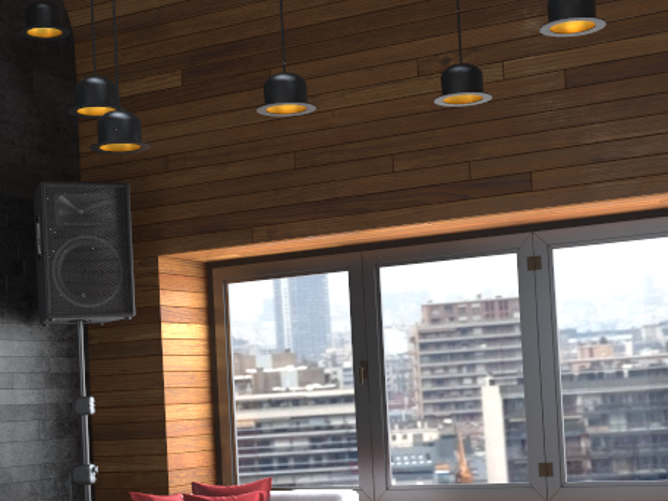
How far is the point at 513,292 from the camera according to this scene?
6533mm

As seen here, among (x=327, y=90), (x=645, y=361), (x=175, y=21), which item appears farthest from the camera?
(x=175, y=21)

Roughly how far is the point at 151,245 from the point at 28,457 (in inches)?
51.4

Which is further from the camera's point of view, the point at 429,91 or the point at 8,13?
the point at 8,13

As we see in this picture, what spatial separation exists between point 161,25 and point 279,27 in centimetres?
74

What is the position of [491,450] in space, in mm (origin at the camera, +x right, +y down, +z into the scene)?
(798, 1012, 6519)

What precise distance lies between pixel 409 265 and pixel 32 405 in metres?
2.10

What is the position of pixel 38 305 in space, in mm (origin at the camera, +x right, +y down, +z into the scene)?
(-1542, 289, 6790)

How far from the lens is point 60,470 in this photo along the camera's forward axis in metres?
6.89

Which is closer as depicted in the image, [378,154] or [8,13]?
[378,154]

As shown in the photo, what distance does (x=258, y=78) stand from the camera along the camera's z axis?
6.80m

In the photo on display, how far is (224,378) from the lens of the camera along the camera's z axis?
7.30m

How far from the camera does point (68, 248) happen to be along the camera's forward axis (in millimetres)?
6518

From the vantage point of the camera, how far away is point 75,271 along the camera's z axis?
21.4 ft

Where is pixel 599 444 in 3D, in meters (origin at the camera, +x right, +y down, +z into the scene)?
(1.29, 0.94, 6.25)

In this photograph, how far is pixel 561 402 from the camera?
636 cm

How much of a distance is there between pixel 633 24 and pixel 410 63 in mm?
1093

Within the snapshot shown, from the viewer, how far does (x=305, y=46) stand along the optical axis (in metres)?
6.68

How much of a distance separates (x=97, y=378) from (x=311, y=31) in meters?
2.22

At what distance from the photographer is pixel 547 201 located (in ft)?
19.7

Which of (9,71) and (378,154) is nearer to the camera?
(378,154)

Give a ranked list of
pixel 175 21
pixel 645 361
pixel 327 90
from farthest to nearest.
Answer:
pixel 175 21
pixel 327 90
pixel 645 361

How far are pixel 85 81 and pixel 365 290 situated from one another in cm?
251
